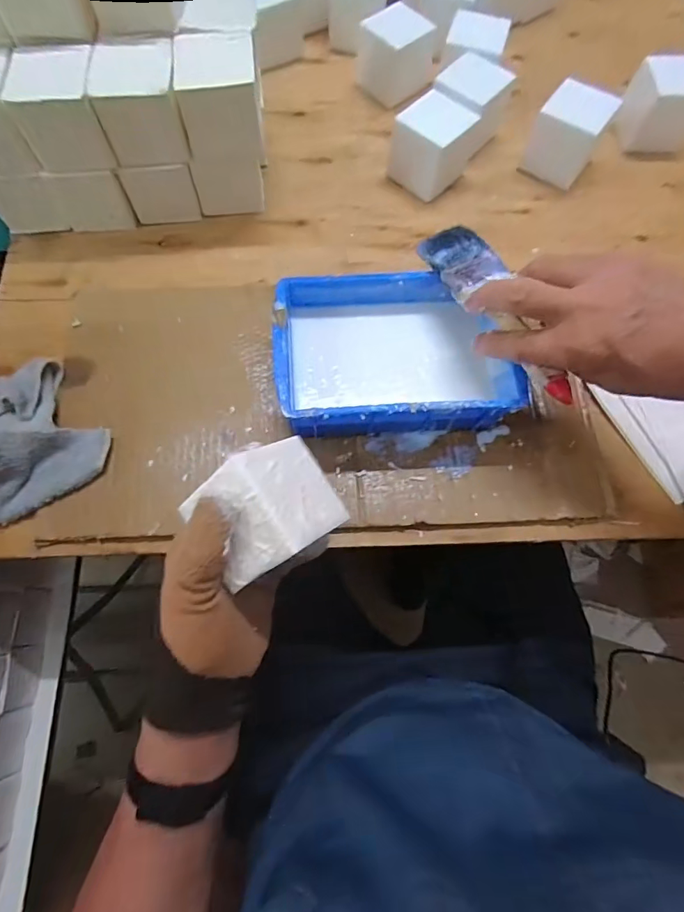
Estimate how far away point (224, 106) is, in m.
0.398
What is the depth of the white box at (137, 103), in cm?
42.8
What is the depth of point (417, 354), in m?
0.379
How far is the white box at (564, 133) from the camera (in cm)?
51.2
